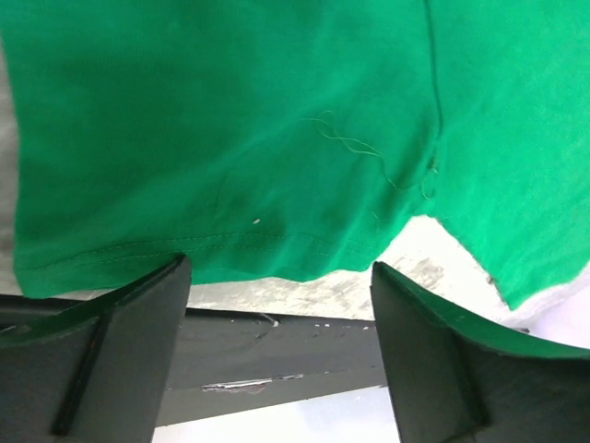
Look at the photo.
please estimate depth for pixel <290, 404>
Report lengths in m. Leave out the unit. 0.368
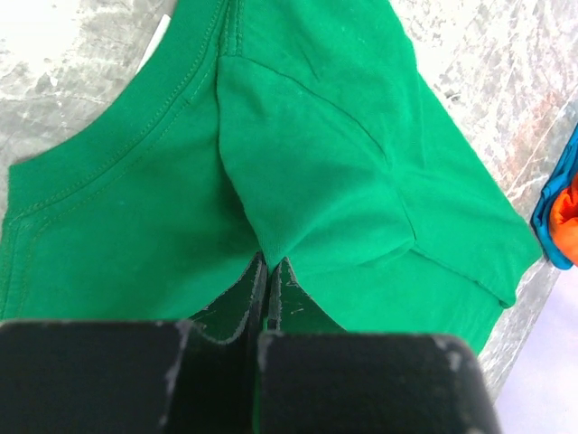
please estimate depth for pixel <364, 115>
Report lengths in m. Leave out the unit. 0.227
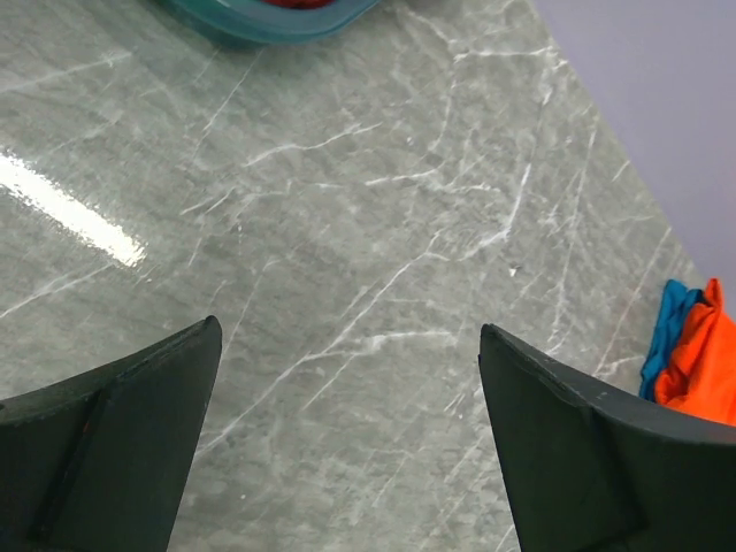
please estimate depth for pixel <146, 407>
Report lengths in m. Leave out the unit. 0.101
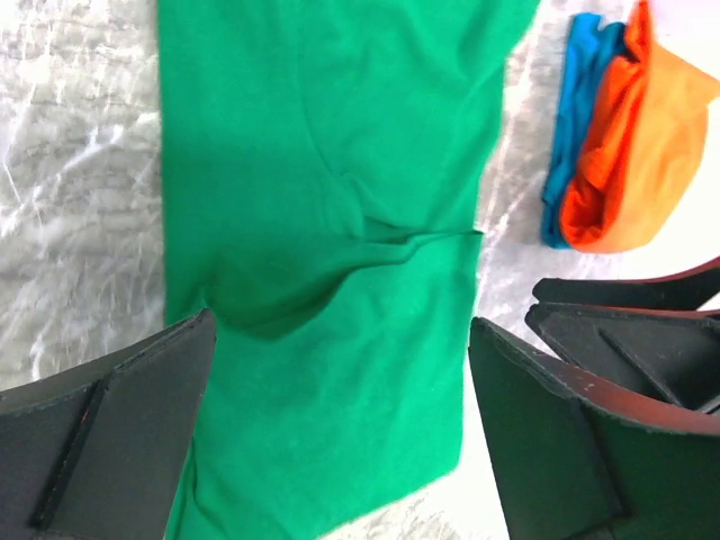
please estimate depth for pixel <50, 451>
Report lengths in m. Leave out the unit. 0.071
